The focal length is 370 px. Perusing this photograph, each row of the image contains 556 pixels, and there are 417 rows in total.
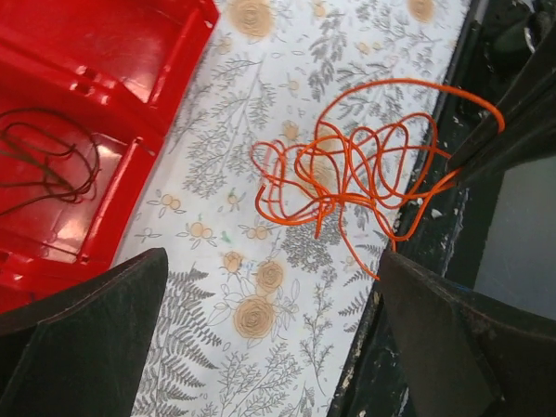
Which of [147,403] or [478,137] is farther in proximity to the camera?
[147,403]

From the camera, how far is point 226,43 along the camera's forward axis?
1.128 feet

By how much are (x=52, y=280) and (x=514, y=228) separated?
0.525 m

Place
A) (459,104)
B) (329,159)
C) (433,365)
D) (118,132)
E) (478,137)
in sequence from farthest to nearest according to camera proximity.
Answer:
(459,104) > (329,159) > (118,132) > (478,137) > (433,365)

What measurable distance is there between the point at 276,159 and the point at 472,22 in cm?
32.7

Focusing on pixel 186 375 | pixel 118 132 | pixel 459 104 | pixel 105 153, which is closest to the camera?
pixel 118 132

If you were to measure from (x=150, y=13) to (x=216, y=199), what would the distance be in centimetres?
17.1

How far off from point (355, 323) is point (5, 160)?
13.60 inches

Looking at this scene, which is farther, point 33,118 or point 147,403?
point 147,403

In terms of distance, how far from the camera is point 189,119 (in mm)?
328

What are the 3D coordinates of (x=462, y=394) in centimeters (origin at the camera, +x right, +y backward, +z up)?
(4.3, -8.3, -4.3)

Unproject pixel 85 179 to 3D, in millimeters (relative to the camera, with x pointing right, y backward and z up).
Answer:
(-154, -289, 23)

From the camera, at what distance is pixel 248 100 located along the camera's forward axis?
350 millimetres

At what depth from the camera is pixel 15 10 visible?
0.917 ft

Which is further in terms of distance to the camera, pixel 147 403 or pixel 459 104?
pixel 459 104

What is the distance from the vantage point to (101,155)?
29.2cm

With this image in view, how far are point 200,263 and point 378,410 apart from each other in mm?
257

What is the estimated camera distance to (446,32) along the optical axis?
1.475ft

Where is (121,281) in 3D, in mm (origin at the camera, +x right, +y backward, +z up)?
(-46, -105, -21)

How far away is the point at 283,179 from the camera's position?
1.177 feet

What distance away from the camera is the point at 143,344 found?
0.124 meters

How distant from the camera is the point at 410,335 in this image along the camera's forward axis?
0.115m

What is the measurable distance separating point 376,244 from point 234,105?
0.208 meters
